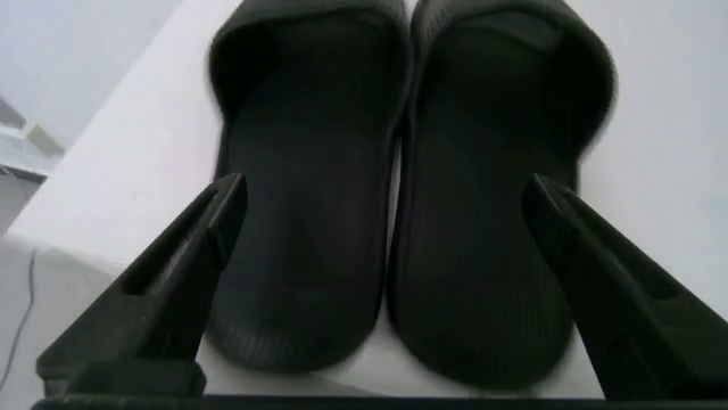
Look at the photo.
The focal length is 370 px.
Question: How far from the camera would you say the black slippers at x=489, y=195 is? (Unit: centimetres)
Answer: 19.3 centimetres

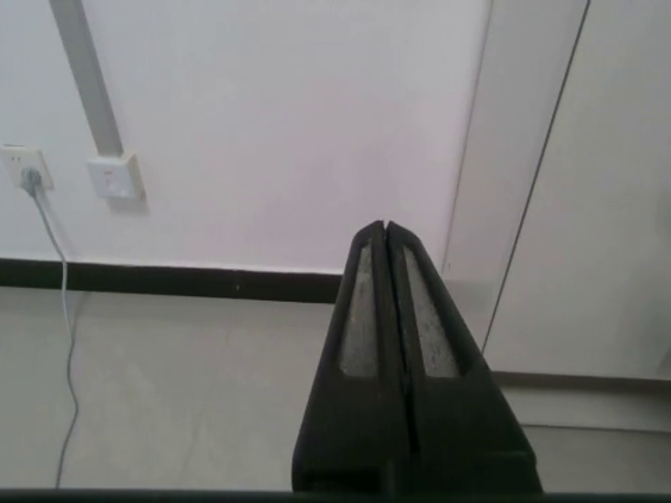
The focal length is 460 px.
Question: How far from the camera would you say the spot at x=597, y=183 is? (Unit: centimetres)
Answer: 50.1 centimetres

